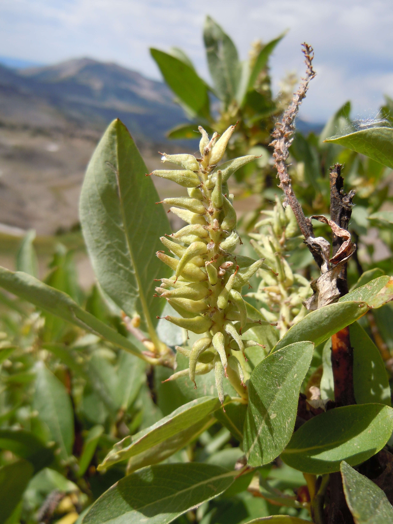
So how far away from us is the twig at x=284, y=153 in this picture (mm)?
78
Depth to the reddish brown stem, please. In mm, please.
81
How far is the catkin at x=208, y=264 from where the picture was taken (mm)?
68
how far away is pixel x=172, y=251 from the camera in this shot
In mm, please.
70
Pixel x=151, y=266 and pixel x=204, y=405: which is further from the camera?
pixel x=151, y=266
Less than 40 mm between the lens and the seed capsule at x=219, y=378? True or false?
False
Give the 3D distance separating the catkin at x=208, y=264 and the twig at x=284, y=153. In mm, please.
24
